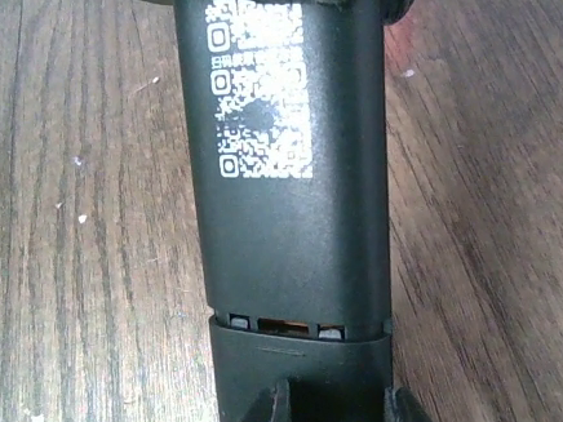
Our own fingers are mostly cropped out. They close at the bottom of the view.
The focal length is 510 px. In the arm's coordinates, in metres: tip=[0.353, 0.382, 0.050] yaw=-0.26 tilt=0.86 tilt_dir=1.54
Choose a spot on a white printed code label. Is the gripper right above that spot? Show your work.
White printed code label: at (261, 83)
Where the gripper would land: (359, 419)
Gap right in the picture ≈ -0.007 m
Gap up in the picture ≈ 0.051 m
Picture right, in the arm's axes = (cos(yaw), sin(yaw)) = (cos(-0.26), sin(-0.26)) = (0.966, -0.257)
Picture up, in the arm's axes = (-sin(yaw), cos(yaw)) = (0.257, 0.966)
Move = gap right * picture right + gap up * picture up = -0.007 * (0.966, -0.257) + 0.051 * (0.257, 0.966) = (0.006, 0.051) m
Target = tip + move = (0.353, 0.382) + (0.006, 0.051) = (0.359, 0.433) m
Distance to move = sqrt(0.006^2 + 0.051^2) = 0.051 m
Lined up (within 0.02 m)? 0.051 >= 0.02, so no
